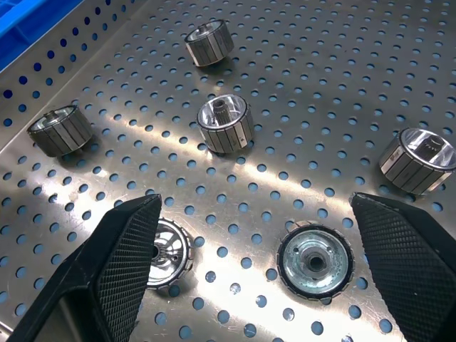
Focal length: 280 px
width of the shiny toothed metal roller at [209, 43] = 38 millimetres
the shiny toothed metal roller at [209, 43] camera range = 234 millimetres
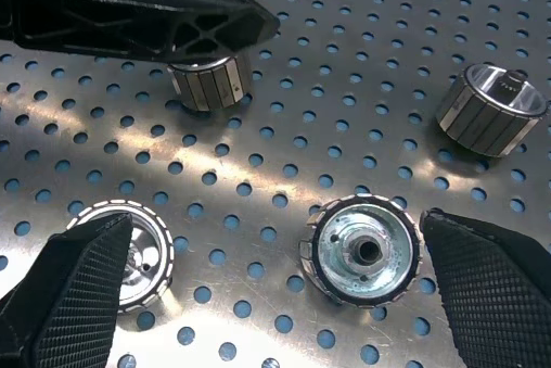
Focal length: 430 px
width of the metal roller at [489, 108] = 37 millimetres
the metal roller at [489, 108] camera range = 176 millimetres
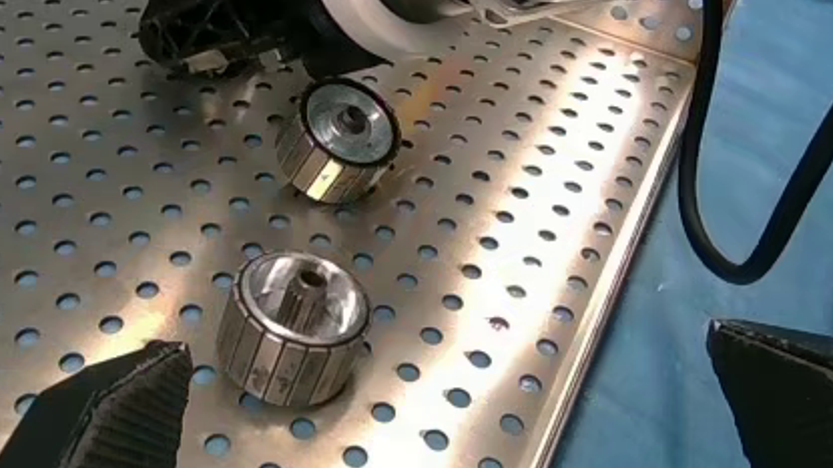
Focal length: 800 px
the metal roller at [296, 320] camera range = 207 millimetres
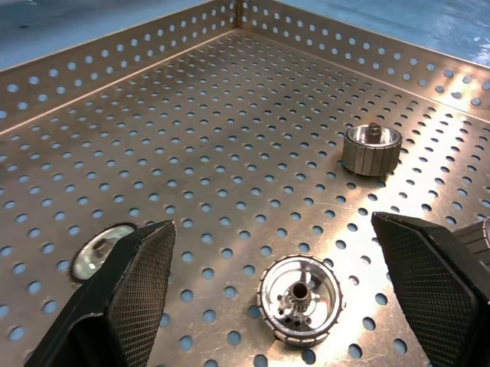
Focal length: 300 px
the shiny toothed metal roller at [371, 145] camera range = 259 millimetres
